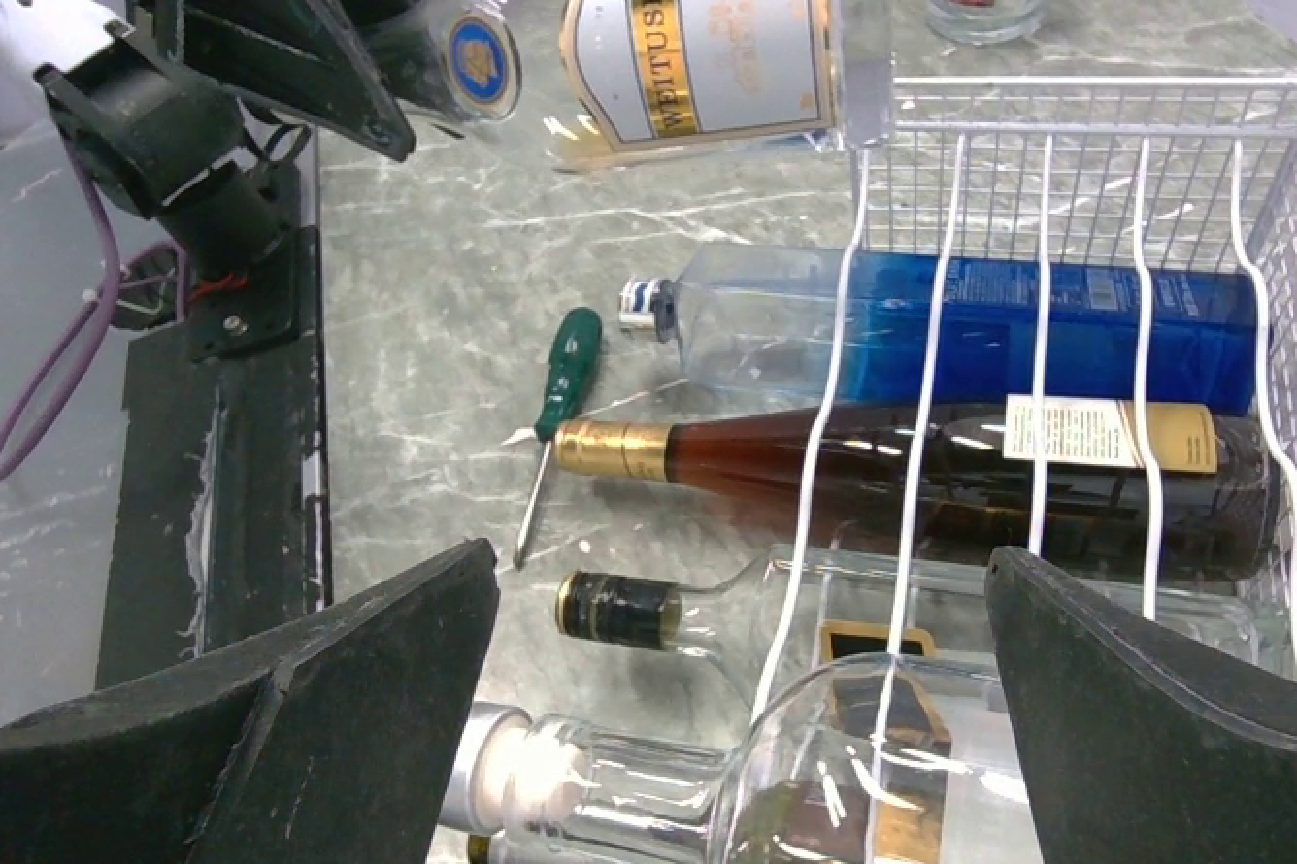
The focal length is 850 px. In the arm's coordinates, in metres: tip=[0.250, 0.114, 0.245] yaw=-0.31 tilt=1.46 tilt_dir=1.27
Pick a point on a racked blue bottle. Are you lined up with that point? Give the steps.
Racked blue bottle: pixel (744, 309)
Spot straight below the gripper: (779, 699)
Offset right in the picture ≈ -0.027 m
Offset up in the picture ≈ 0.233 m
Picture right, in the arm's axes = (cos(yaw), sin(yaw)) = (cos(-0.31), sin(-0.31)) = (0.952, -0.305)
Picture up, in the arm's axes = (-sin(yaw), cos(yaw)) = (0.305, 0.952)
Move = offset right · picture right + offset up · picture up = -0.027 · (0.952, -0.305) + 0.233 · (0.305, 0.952) = (0.045, 0.230) m
New position = tip + move = (0.250, 0.114) + (0.045, 0.230) = (0.295, 0.344) m
Length of the move = √(0.045² + 0.230²) = 0.234 m
Lined up (within 0.02 m)? 0.234 ≥ 0.02, so no
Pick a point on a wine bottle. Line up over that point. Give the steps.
Wine bottle: pixel (732, 457)
Spot straight below the gripper: (779, 699)
Offset right in the picture ≈ -0.034 m
Offset up in the picture ≈ 0.155 m
Picture right, in the arm's axes = (cos(yaw), sin(yaw)) = (cos(-0.31), sin(-0.31)) = (0.952, -0.305)
Picture up, in the arm's axes = (-sin(yaw), cos(yaw)) = (0.305, 0.952)
Move = offset right · picture right + offset up · picture up = -0.034 · (0.952, -0.305) + 0.155 · (0.305, 0.952) = (0.015, 0.158) m
New position = tip + move = (0.250, 0.114) + (0.015, 0.158) = (0.265, 0.272) m
Length of the move = √(0.015² + 0.158²) = 0.159 m
Already lined up (within 0.02 m)? 0.159 ≥ 0.02, so no
